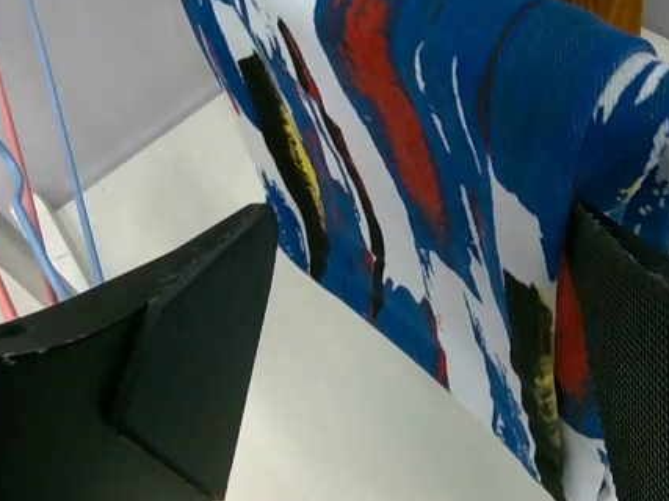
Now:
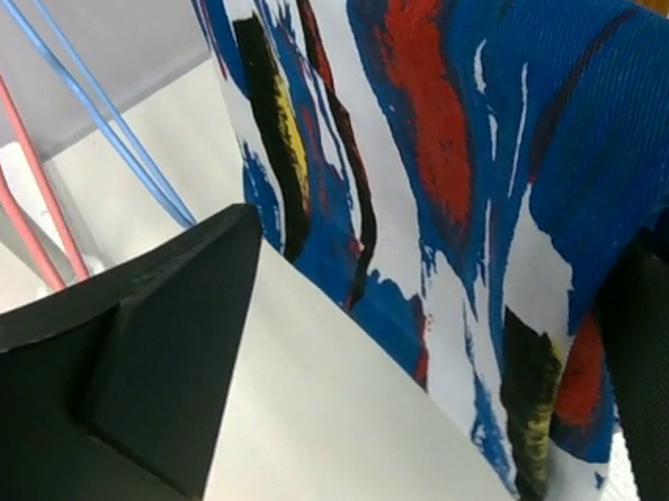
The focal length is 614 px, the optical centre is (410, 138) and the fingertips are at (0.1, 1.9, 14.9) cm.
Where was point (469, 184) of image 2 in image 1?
[436, 182]
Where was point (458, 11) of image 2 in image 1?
[399, 22]
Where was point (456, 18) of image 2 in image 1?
[398, 27]
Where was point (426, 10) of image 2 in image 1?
[375, 24]
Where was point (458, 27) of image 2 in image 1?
[400, 35]
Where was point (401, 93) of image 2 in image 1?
[370, 102]
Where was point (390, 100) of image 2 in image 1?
[365, 110]
